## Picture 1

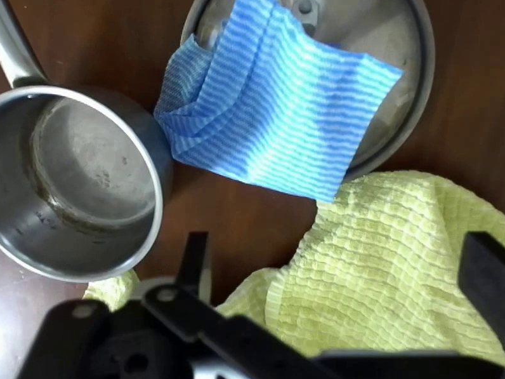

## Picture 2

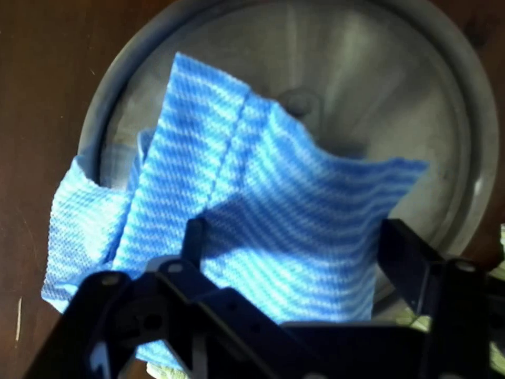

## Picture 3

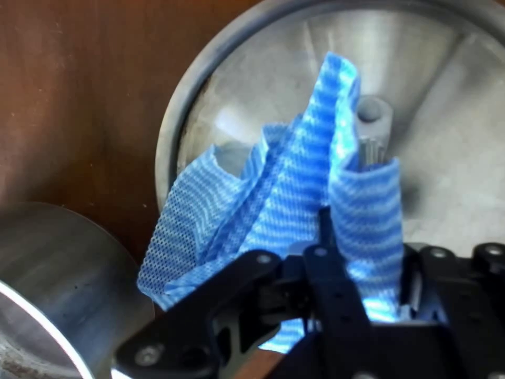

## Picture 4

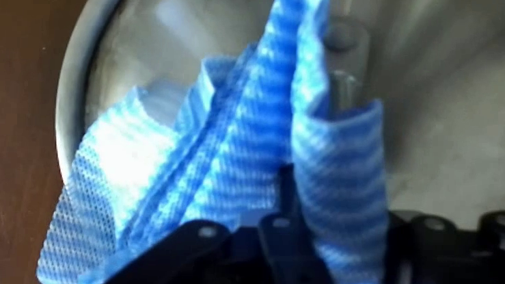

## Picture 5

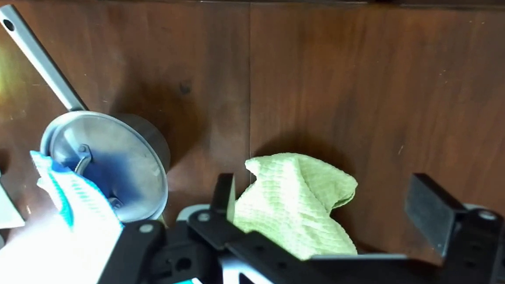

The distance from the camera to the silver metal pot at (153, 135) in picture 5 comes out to 48.9 centimeters.
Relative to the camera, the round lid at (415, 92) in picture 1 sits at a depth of 36.3 centimeters.
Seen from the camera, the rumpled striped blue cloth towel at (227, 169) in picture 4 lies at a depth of 15.0 centimeters.
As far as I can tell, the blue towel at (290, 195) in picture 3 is 16.1 centimeters from the camera.
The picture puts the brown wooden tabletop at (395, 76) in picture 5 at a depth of 42.0 centimeters.
